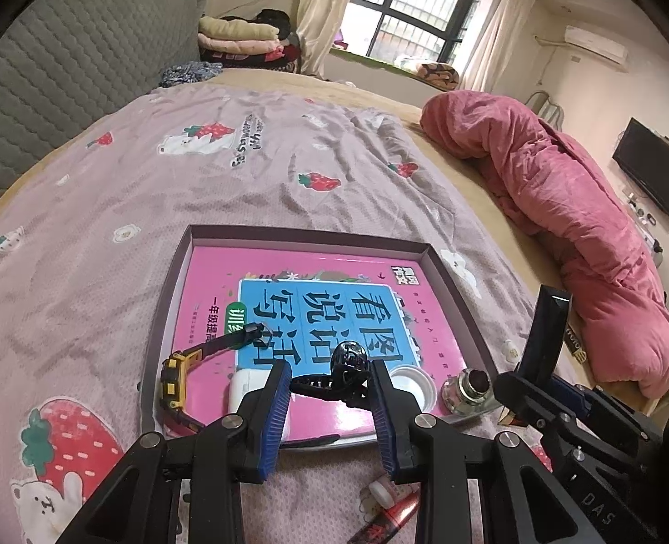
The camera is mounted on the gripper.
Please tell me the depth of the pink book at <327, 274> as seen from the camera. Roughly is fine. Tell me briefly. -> Approximately 313 mm.
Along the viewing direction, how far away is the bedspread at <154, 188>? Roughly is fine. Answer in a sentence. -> I'd estimate 337 mm.
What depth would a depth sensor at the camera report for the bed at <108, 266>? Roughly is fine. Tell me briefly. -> About 232 mm from the camera.
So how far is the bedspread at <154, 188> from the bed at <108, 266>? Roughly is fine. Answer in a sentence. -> That's roughly 157 mm.
